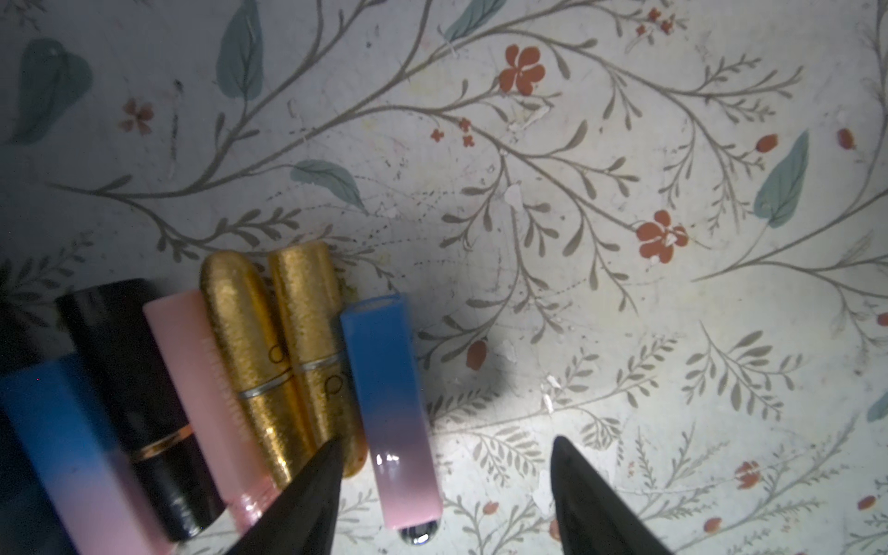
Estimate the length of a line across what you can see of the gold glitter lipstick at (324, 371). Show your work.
Real size ≈ 7.0 cm
Edges: (297, 245), (348, 476)
Apparent size = sqrt((348 - 297)^2 + (476 - 245)^2) = 237 px
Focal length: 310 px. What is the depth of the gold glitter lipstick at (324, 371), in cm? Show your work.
Depth = focal length * real size / apparent size = 310 * 7.0 / 237 = 9.2 cm
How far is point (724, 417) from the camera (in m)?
0.13
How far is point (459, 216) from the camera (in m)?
0.11
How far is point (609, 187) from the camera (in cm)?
11.1
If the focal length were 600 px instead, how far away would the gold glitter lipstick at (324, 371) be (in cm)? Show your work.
Depth = focal length * real size / apparent size = 600 * 7.0 / 237 = 17.7 cm
